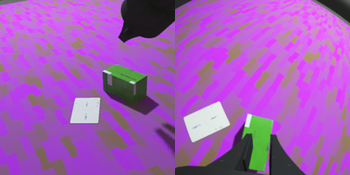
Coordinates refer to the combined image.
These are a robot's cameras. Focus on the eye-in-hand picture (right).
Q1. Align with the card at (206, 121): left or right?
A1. left

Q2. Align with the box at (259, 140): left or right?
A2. left

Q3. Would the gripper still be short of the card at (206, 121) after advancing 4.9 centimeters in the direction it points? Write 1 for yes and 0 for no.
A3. 1

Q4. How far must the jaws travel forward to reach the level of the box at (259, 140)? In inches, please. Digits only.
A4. 2.7

